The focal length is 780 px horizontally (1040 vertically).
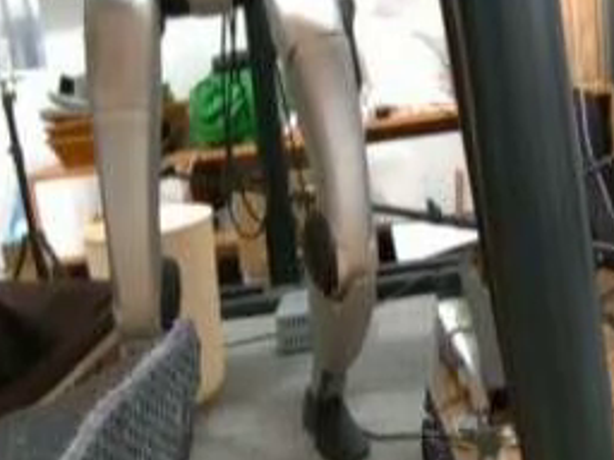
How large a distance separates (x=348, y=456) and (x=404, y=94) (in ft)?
4.780

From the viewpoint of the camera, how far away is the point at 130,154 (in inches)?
42.63

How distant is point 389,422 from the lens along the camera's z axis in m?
1.293

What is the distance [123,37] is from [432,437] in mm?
642

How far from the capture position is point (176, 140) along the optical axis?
243.9cm

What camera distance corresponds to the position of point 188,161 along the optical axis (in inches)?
94.11

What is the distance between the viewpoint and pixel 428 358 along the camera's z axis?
1515mm

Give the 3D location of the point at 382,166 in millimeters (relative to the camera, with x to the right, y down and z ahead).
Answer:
(252, -152, 2472)

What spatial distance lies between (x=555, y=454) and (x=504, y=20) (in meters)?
0.148

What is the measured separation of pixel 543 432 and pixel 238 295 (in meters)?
1.701

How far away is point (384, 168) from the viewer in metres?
2.469

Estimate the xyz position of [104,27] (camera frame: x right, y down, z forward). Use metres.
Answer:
(-0.249, -0.192, 1.079)

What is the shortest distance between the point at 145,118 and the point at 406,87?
1.550 m

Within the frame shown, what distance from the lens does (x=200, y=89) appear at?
238.8cm

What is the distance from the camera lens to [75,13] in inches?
105.12

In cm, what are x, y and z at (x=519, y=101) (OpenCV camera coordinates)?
(9.3, -4.3, 33.1)

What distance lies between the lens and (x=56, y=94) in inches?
96.06
